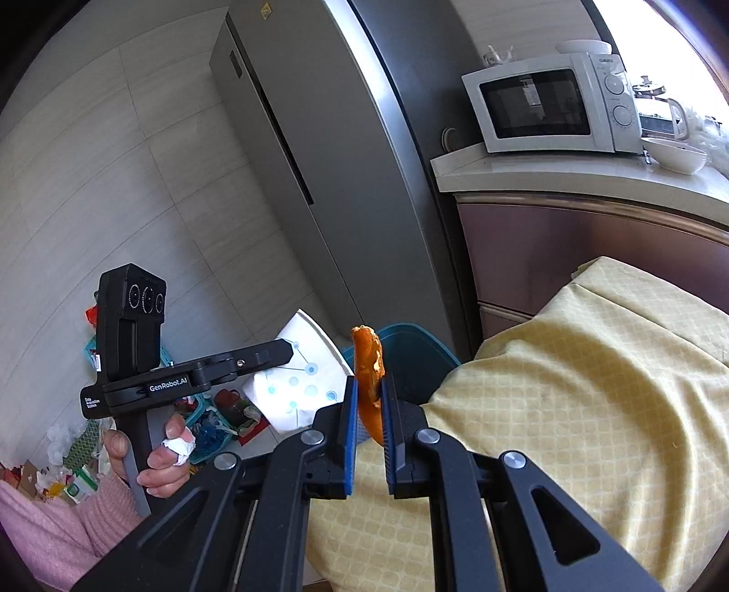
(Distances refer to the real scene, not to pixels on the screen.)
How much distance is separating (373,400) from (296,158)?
0.960 metres

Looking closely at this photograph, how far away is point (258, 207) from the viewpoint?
4.142ft

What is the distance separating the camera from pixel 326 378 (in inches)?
8.14

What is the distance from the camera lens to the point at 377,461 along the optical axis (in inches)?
7.91

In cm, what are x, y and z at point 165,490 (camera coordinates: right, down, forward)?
(-16.6, 14.5, 15.2)

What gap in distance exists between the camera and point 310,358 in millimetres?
209

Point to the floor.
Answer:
[264, 446]

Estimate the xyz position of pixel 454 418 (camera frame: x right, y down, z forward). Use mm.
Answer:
(70, 82, 206)

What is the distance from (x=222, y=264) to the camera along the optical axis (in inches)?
48.83

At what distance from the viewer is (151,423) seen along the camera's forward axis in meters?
0.159

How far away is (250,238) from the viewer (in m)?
1.287

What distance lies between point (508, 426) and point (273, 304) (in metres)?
1.416

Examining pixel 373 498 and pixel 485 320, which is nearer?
pixel 373 498

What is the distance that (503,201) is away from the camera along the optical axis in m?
0.514

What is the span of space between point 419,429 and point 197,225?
140.7cm

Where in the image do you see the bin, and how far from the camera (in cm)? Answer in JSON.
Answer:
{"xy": [410, 351], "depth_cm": 42.8}

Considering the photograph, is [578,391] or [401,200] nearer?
[578,391]

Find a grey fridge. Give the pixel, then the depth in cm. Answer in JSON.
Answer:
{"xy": [328, 182], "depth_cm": 79.9}

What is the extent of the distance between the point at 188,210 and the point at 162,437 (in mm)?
1286

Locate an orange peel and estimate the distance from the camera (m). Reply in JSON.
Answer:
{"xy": [368, 364], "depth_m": 0.122}
